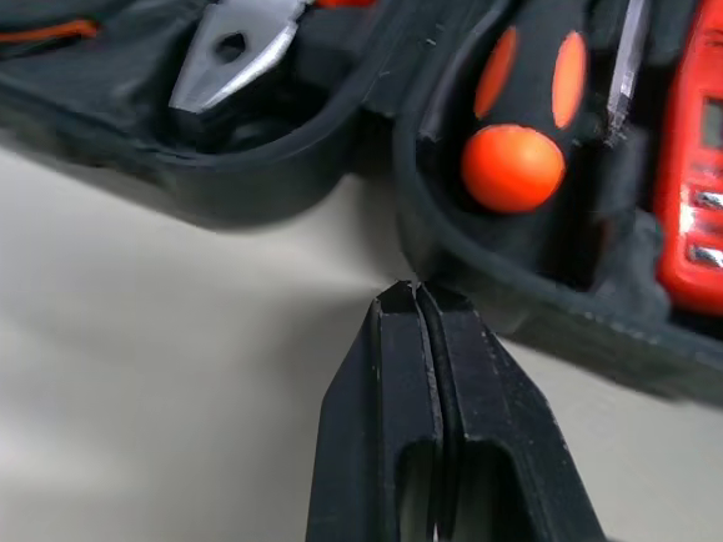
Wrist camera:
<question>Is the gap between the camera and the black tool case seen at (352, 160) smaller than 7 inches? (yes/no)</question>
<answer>Yes</answer>
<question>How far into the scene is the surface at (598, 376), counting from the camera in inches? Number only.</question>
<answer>4.0</answer>
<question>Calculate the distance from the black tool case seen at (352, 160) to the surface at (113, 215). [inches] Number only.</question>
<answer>2.2</answer>
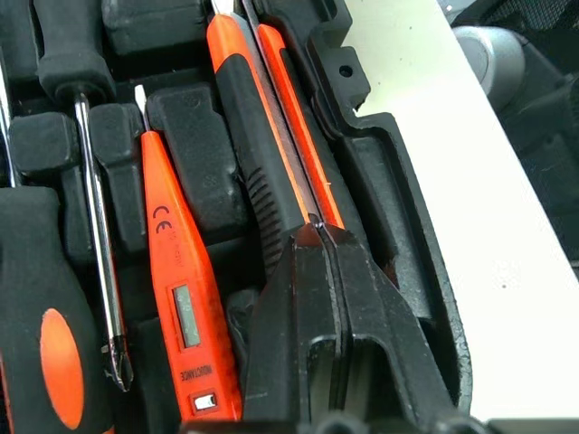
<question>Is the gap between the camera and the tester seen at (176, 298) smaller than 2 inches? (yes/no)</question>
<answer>No</answer>
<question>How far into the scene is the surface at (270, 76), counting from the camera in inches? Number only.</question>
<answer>5.1</answer>
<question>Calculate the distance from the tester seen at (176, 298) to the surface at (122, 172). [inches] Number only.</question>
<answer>1.7</answer>
